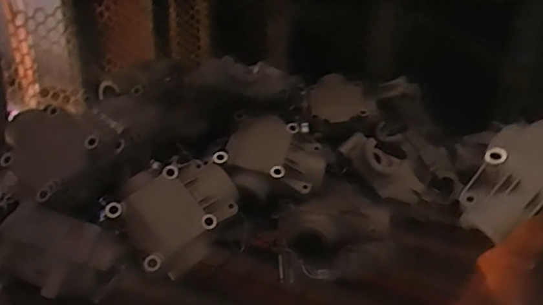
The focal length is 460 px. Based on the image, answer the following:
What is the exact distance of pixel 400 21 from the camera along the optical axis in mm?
945

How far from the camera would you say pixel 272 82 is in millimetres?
698

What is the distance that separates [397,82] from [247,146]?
390 mm

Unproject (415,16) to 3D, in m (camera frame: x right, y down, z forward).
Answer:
(0.295, -0.278, 0.932)

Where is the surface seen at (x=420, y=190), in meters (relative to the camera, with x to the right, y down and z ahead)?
(0.220, 0.057, 0.673)

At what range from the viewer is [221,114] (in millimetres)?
679

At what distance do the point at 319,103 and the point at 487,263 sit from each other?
0.455 metres

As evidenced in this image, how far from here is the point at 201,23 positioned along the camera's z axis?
1195 millimetres

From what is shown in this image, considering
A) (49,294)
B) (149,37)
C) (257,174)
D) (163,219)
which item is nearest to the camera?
(49,294)

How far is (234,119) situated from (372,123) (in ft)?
0.811

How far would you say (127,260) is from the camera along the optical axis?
20.20 inches

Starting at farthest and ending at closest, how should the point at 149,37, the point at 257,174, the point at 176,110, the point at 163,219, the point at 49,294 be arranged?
the point at 149,37
the point at 176,110
the point at 257,174
the point at 163,219
the point at 49,294

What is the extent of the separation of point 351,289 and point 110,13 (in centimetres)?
70.4

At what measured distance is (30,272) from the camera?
0.483m

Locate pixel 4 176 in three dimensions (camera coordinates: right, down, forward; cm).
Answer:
(-37.1, 3.4, 63.6)

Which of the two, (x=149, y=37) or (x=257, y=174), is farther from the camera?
(x=149, y=37)

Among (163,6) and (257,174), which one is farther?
(163,6)

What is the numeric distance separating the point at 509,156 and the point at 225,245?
362mm

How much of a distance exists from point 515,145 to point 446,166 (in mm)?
330

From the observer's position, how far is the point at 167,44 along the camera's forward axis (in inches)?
42.63

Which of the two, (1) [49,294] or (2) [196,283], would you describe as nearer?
(1) [49,294]

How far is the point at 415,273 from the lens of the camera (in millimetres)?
572

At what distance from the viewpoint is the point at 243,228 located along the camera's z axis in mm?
628
